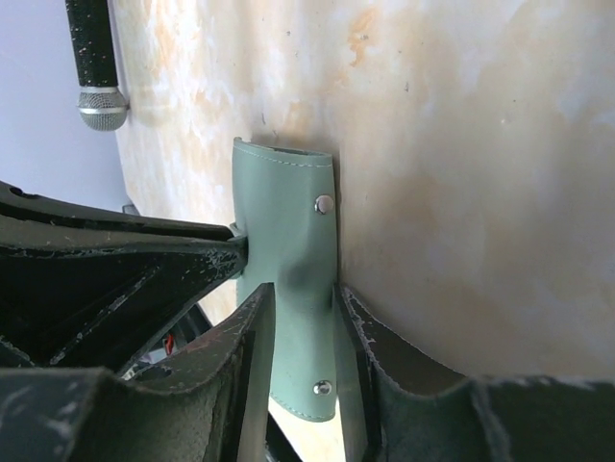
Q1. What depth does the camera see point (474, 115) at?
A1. Maybe 8.9 cm.

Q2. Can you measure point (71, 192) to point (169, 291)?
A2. I'd say 61.0 cm.

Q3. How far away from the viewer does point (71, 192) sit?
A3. I'd say 67.2 cm.

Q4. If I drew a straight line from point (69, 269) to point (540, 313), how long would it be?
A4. Somewhere around 13.8 cm.

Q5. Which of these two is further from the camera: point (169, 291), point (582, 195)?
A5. Point (169, 291) is further.

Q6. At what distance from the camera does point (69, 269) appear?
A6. 13.8 cm.

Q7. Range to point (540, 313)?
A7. The camera is 8.4 cm from point (540, 313).

